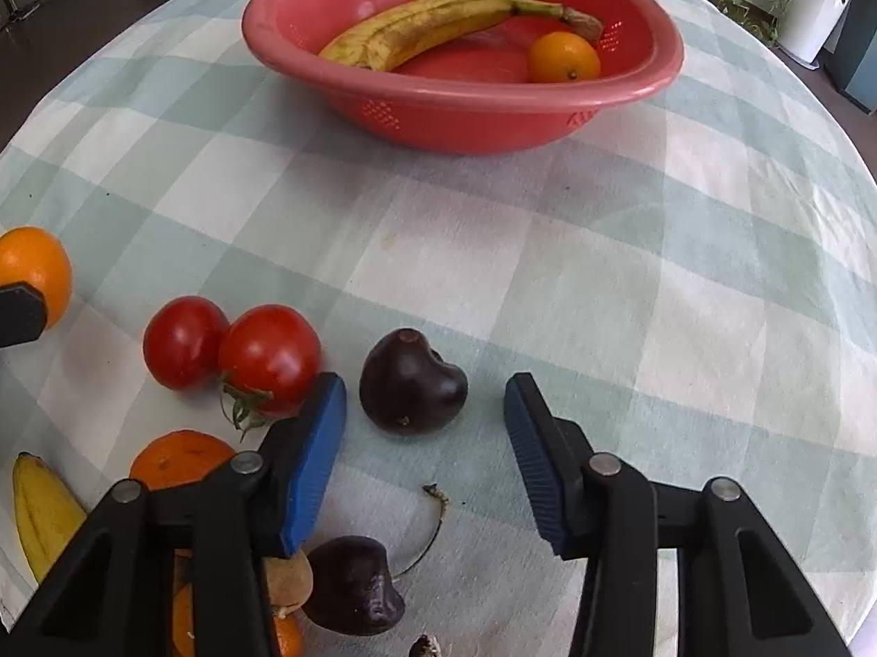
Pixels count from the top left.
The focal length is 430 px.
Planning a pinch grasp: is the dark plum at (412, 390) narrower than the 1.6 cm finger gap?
no

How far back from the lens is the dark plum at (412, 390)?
110 mm

